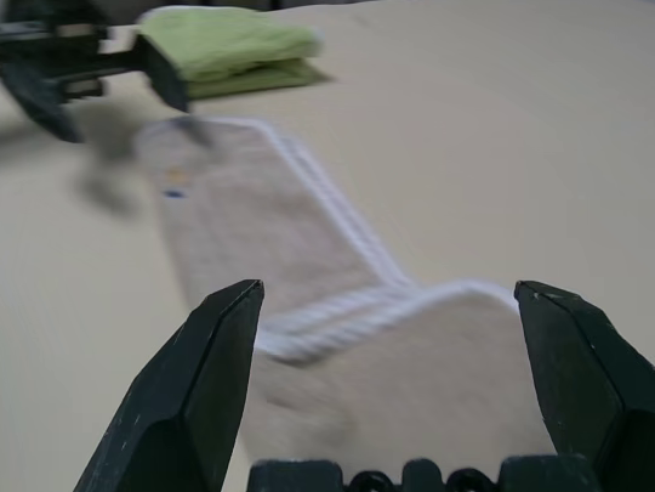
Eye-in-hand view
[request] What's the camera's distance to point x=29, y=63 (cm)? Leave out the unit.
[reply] 30.4
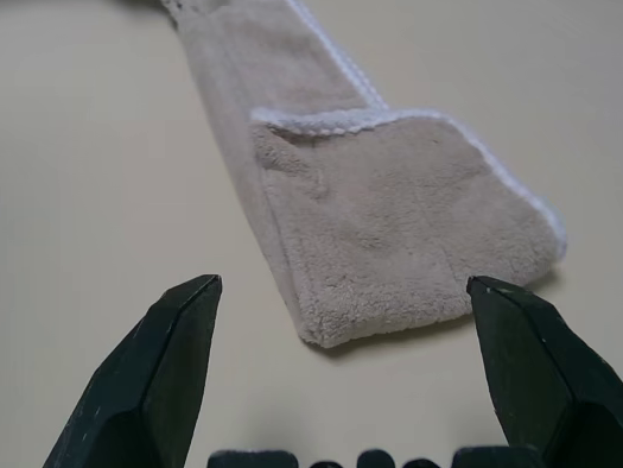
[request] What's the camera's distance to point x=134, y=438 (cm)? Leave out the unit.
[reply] 7.5
